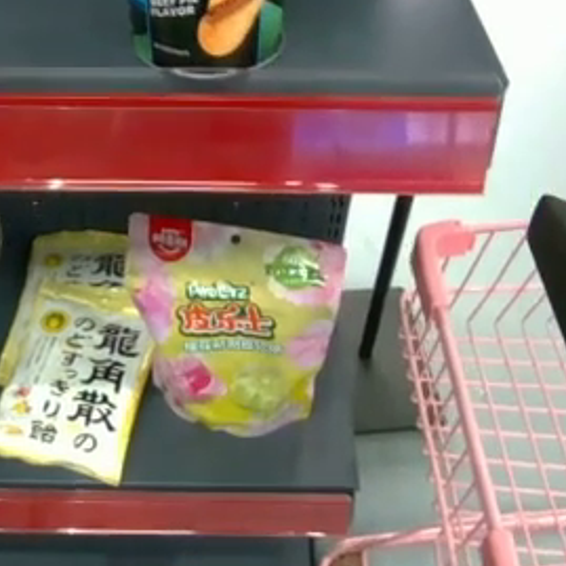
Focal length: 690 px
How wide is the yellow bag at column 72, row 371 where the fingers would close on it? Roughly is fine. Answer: 12 centimetres
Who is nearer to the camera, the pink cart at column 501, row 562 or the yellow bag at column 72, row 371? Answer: the pink cart
